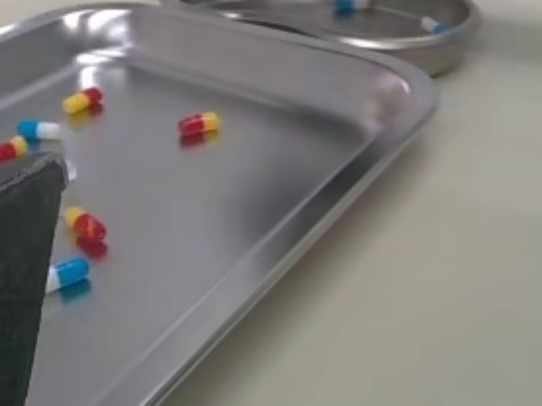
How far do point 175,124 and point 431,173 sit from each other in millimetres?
109

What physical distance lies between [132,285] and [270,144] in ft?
0.318

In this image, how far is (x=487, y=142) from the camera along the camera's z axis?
31.4 cm

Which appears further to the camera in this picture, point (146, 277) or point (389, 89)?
point (389, 89)

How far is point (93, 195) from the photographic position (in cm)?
28.4

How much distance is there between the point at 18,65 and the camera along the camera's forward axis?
35.9cm

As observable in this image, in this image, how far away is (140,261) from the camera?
25.2 centimetres

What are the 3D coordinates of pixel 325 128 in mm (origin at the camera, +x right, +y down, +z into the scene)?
(23, -32, 326)

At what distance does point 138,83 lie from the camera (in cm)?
36.3

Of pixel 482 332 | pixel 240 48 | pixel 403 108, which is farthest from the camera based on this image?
pixel 240 48

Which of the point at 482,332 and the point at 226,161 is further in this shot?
the point at 226,161

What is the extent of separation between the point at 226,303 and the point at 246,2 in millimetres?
289

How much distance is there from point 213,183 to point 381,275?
0.252ft

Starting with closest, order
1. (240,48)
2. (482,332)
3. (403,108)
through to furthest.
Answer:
1. (482,332)
2. (403,108)
3. (240,48)

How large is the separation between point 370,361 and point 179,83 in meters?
0.190

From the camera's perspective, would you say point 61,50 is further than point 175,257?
Yes

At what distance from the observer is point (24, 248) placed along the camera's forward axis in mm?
88

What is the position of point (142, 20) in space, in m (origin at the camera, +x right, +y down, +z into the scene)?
(-0.065, -0.092, 0.382)

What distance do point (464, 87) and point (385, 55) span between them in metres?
0.051

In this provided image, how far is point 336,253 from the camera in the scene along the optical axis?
0.255 meters

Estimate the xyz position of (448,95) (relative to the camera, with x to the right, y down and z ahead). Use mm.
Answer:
(81, -49, 349)

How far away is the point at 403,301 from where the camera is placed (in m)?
0.236

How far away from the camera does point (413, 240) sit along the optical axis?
0.856ft
